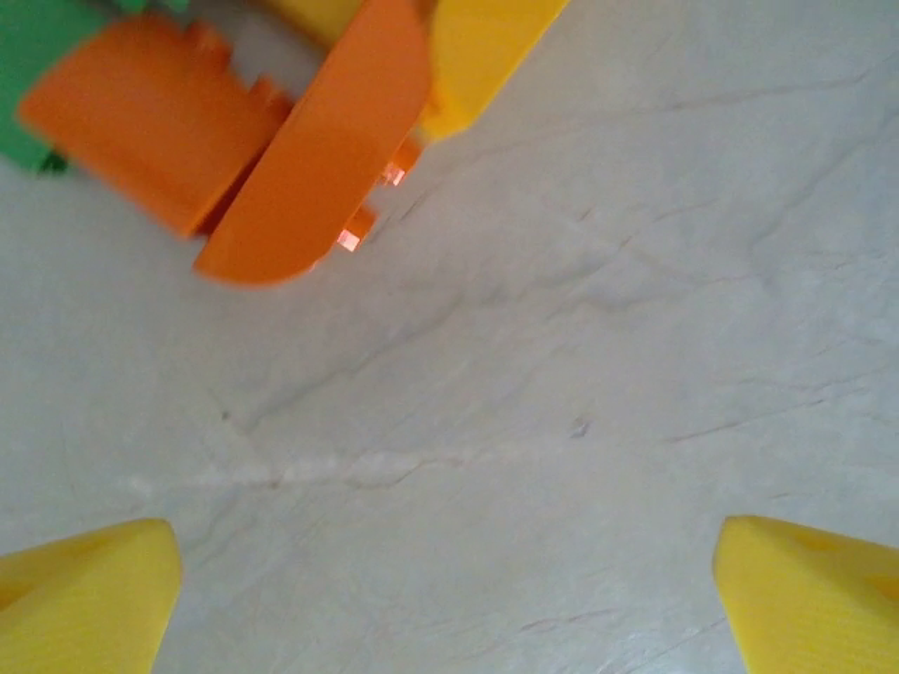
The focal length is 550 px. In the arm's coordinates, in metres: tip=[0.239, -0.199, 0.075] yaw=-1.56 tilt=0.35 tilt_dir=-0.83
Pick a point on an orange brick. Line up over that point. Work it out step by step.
Orange brick: pixel (316, 141)
Where the gripper would land: (385, 422)
Gap right in the picture ≈ -0.016 m
Gap up in the picture ≈ 0.068 m
Picture right, in the arm's axes = (cos(yaw), sin(yaw)) = (cos(-1.56), sin(-1.56)) = (0.011, -1.000)
Picture up, in the arm's axes = (-sin(yaw), cos(yaw)) = (1.000, 0.011)
Move = gap right × picture right + gap up × picture up = -0.016 × (0.011, -1.000) + 0.068 × (1.000, 0.011) = (0.068, 0.017) m
Target = tip + move = (0.239, -0.199) + (0.068, 0.017) = (0.307, -0.182) m
Distance to move = √(0.068² + 0.017²) = 0.070 m
Lined up before moving (within 0.02 m)? 0.070 ≥ 0.02, so no
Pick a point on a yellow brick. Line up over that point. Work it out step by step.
Yellow brick: pixel (478, 42)
Where the gripper would land: (385, 422)
Gap right in the picture ≈ 0.014 m
Gap up in the picture ≈ 0.086 m
Picture right, in the arm's axes = (cos(yaw), sin(yaw)) = (cos(-1.56), sin(-1.56)) = (0.011, -1.000)
Picture up, in the arm's axes = (-sin(yaw), cos(yaw)) = (1.000, 0.011)
Move = gap right × picture right + gap up × picture up = 0.014 × (0.011, -1.000) + 0.086 × (1.000, 0.011) = (0.086, -0.013) m
Target = tip + move = (0.239, -0.199) + (0.086, -0.013) = (0.325, -0.212) m
Distance to move = √(0.086² + (-0.013)²) = 0.087 m
Lined up before moving (within 0.02 m)? 0.087 ≥ 0.02, so no
